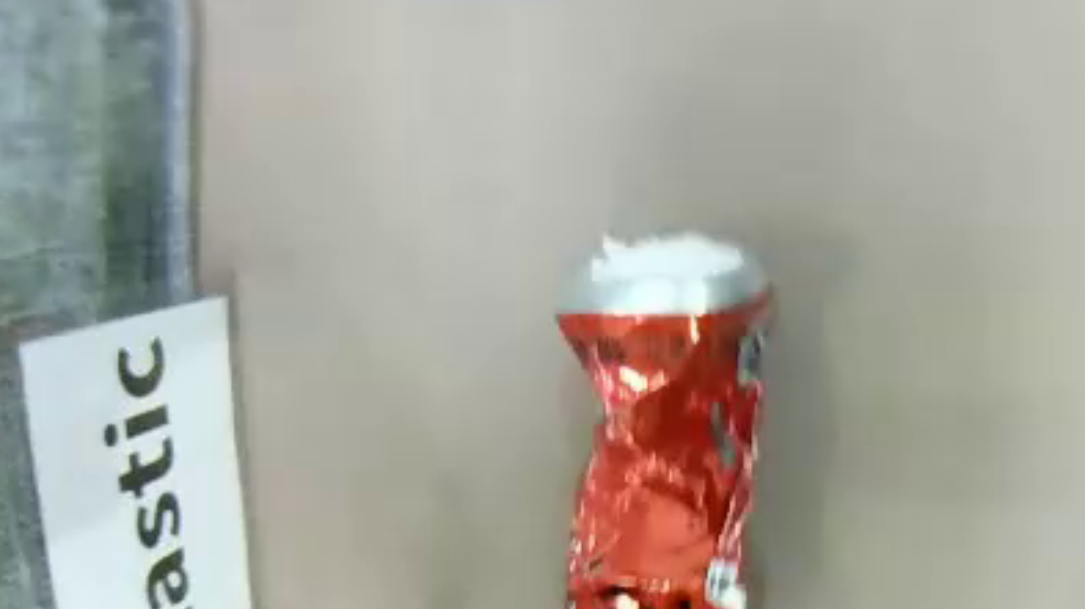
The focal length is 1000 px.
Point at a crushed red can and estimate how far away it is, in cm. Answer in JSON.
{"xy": [659, 505], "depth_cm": 22.4}
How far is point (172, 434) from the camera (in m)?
0.222
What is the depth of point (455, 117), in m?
0.237
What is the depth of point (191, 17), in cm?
22.3
